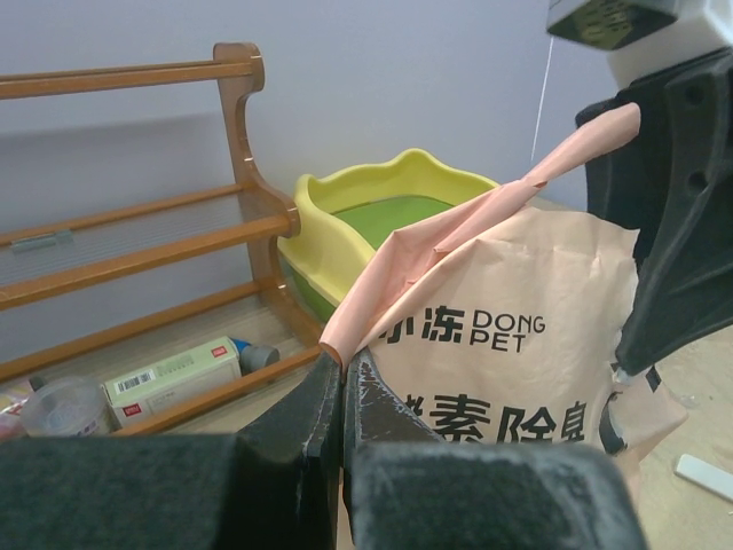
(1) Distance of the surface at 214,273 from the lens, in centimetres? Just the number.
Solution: 57.3
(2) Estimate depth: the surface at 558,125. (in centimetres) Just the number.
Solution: 86.8
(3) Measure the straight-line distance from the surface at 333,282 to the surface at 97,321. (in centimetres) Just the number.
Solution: 28.3
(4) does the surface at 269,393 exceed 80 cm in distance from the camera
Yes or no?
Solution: No
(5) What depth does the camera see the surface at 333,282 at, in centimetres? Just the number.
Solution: 46.8
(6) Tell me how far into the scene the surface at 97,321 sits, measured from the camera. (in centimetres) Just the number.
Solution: 50.9
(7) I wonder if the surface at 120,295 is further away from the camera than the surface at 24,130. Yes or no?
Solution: Yes
